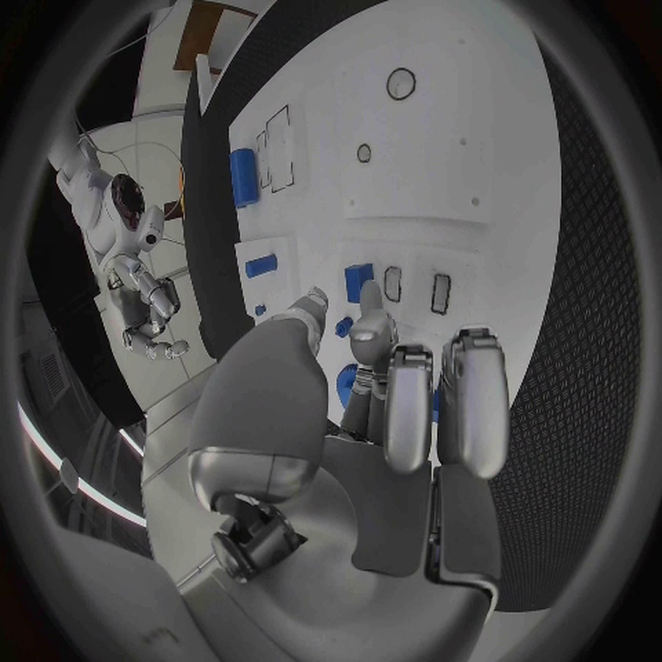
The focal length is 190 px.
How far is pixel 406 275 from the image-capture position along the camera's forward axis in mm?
129

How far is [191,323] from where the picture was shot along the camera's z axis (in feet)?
4.617

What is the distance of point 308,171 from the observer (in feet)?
0.516

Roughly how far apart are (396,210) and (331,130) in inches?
3.39

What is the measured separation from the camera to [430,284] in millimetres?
119

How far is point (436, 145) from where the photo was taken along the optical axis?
0.278ft

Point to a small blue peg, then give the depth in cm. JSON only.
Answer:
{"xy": [359, 276], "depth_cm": 12.8}

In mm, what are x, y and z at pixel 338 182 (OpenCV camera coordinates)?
(4, -105, 143)

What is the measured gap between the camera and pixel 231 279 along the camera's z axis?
395mm

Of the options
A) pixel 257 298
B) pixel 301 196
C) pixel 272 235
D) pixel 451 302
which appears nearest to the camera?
pixel 451 302

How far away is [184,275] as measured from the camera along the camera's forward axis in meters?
1.197

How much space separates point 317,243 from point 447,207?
12.3cm

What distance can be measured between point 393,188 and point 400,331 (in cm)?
9.2

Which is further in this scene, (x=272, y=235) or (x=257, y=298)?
(x=257, y=298)

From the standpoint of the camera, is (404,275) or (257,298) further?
(257,298)

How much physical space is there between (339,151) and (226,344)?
62.0 cm

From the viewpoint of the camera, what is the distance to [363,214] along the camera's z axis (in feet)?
0.440

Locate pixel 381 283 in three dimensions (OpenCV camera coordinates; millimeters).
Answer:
(37, -32, 144)
